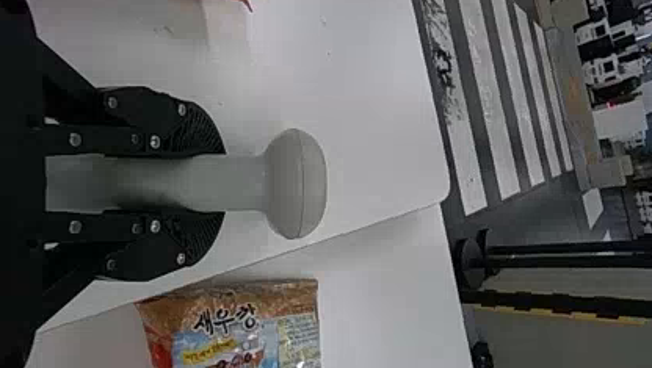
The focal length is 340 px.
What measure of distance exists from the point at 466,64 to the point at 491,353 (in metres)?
2.10

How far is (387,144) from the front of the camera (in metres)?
0.40

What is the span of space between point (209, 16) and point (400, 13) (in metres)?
0.31

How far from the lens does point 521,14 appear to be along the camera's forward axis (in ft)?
14.22

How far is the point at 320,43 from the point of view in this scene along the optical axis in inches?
13.72

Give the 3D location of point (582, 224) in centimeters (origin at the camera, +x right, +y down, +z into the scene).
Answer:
(380.4, 60.5, 496.9)

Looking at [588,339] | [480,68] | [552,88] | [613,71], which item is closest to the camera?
[588,339]

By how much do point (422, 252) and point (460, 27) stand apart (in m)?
2.80

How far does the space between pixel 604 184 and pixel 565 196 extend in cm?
136.5

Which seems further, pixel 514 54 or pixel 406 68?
pixel 514 54

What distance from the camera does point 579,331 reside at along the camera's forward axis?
1.75m

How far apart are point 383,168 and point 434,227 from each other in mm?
193

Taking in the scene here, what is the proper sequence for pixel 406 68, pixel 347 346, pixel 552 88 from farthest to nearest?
pixel 552 88 → pixel 406 68 → pixel 347 346

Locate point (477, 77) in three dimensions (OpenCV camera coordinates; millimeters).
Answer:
(1270, -897, 2825)

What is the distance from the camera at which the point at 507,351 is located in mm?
2000

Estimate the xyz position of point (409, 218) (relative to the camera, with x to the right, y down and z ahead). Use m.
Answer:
(0.121, 0.049, 0.489)

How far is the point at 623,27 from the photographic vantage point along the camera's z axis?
7.28 meters

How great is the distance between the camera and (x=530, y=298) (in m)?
1.18

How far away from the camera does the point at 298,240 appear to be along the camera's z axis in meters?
0.29

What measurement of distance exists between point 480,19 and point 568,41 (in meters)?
4.25

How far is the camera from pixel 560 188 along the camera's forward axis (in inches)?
169.49

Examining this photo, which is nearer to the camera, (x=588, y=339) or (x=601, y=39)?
(x=588, y=339)

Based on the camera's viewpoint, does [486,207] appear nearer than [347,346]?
No
